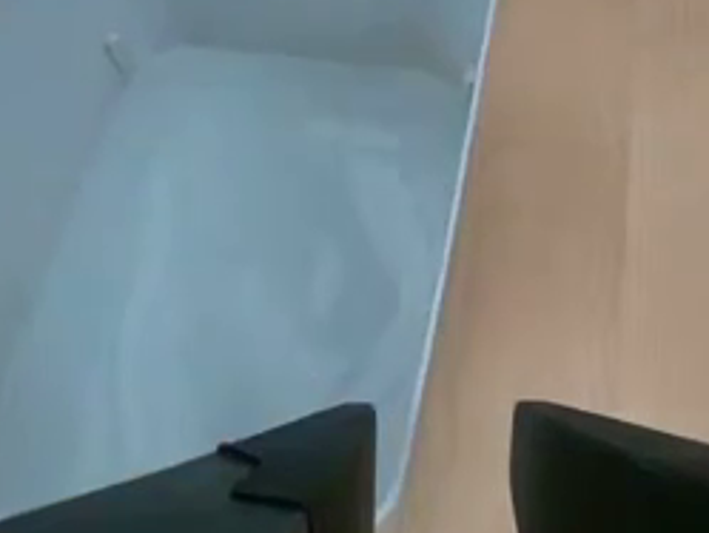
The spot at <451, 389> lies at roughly 26.7 centimetres from the camera.
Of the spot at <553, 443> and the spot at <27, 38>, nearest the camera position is the spot at <553, 443>.
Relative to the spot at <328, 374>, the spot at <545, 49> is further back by 5.9 centimetres.
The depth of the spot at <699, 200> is 29.3 centimetres.
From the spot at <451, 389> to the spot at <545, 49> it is 13.6 centimetres.
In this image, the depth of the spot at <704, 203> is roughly 29.2 centimetres.
